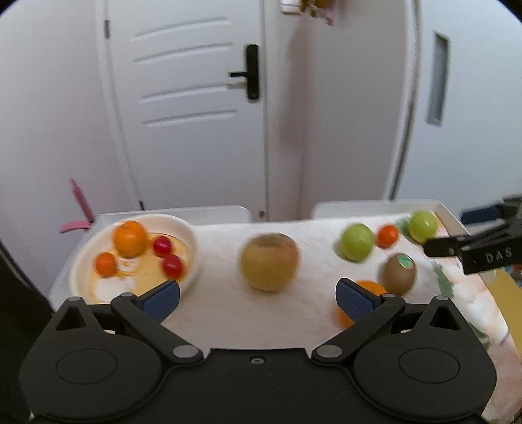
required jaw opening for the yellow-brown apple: 7.0 cm
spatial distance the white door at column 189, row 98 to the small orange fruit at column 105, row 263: 100.4 cm
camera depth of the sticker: 27.8 cm
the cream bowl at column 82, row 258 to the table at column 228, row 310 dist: 24.0 cm
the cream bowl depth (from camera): 30.0 cm
